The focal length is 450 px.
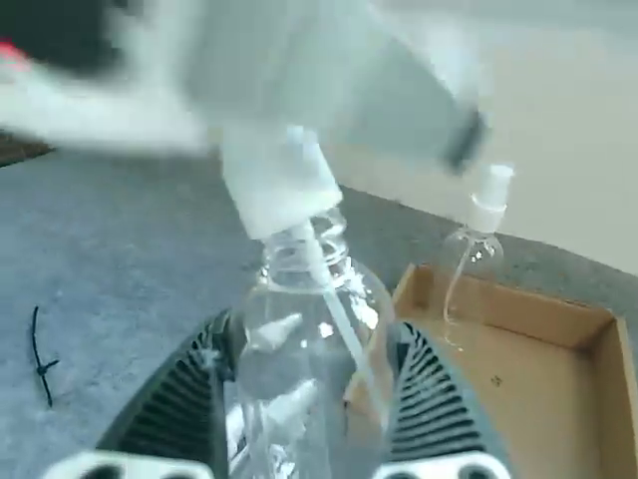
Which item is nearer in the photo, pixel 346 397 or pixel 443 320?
pixel 346 397

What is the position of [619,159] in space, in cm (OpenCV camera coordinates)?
(25.2, -7.1, 39.4)

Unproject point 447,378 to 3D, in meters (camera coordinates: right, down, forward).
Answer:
(0.024, 0.028, 0.092)

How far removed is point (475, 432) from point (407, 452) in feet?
0.040

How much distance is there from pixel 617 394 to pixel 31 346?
400mm

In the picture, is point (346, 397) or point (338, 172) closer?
point (346, 397)

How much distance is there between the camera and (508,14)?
15.46 inches

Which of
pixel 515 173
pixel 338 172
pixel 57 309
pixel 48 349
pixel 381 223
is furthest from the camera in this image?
pixel 338 172

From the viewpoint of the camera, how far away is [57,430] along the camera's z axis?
0.277m

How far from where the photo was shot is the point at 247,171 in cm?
8.7

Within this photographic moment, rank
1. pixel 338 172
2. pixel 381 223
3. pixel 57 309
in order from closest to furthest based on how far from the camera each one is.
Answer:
pixel 57 309
pixel 381 223
pixel 338 172

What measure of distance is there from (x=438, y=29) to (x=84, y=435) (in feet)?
1.437

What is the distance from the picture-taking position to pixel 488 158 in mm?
459

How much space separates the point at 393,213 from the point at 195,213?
222 millimetres

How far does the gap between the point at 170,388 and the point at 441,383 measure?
2.12 inches

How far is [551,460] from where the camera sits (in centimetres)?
26.9

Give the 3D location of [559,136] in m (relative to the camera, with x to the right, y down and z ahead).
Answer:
(0.209, -0.095, 0.413)

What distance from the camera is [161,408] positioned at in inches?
3.32

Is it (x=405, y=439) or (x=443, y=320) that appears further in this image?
(x=443, y=320)

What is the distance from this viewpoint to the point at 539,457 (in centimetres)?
27.0

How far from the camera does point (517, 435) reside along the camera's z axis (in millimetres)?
283

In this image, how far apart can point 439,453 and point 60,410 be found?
0.967 feet

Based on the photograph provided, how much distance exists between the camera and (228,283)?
39.9cm
